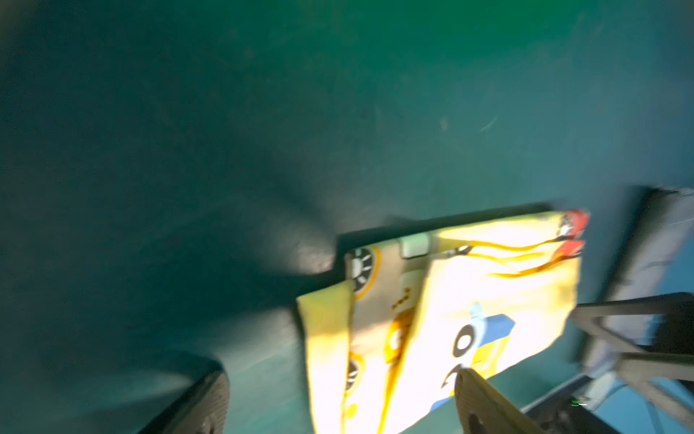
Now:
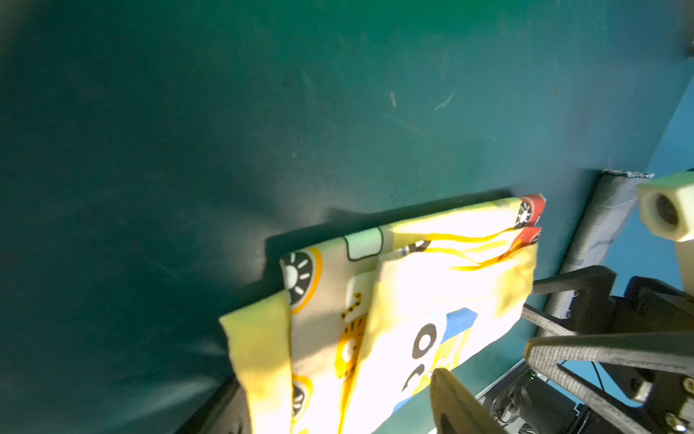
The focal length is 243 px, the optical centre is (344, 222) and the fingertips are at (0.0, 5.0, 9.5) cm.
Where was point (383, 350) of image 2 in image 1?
[427, 343]
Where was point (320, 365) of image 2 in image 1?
[372, 348]
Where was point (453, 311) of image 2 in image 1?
[491, 316]
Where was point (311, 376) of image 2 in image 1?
[364, 356]
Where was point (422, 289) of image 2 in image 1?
[464, 292]
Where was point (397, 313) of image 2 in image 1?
[440, 310]
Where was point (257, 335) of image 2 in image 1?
[326, 313]
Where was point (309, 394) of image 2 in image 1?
[361, 372]
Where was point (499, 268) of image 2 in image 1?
[539, 279]
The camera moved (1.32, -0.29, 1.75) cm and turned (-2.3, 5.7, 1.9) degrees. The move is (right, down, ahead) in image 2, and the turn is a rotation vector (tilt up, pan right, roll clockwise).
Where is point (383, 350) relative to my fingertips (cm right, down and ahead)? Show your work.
In image 1: (427, 343)
Lens distortion: small
Without the rotation = (427, 343) rotated by (2.3, -5.7, -1.9) degrees = (403, 326)
Shift in y = 326 - 350 = -24 px
Pixels from centre = 326 - 222 = 104 px
Depth = (focal length * move down - pixels from centre * move ahead) / shift = (243 * (-0.29) - 104 * 1.75) / (-24) = (-70.47 - 182) / (-24) = -252.47 / (-24) = 10.5 cm
Right of the camera ~ 1.7 cm
Down from the camera ~ 5.2 cm
From the fingertips = (right, down, depth) - fingertips = (1.7, 5.2, 10.5) - (0.0, 5.0, 9.5) = (1.7, 0.2, 1.0) cm
Between the fingers? maybe
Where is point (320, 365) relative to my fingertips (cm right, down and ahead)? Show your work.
In image 1: (372, 348)
Lens distortion: small
Without the rotation = (372, 348) rotated by (2.3, -5.7, -1.9) degrees = (351, 334)
Shift in x = 351 - 320 = 31 px
Pixels from centre = 351 - 344 = 7 px
Depth = (focal length * move right - pixels from centre * move ahead) / shift = (243 * 1.32 - 7 * 1.75) / 31 = (320.76 - 12.25) / 31 = 308.51 / 31 = 10.0 cm
Right of the camera ~ -1.0 cm
Down from the camera ~ 5.5 cm
From the fingertips = (right, down, depth) - fingertips = (-1.0, 5.5, 10.0) - (0.0, 5.0, 9.5) = (-1.0, 0.5, 0.5) cm
Between the fingers? yes
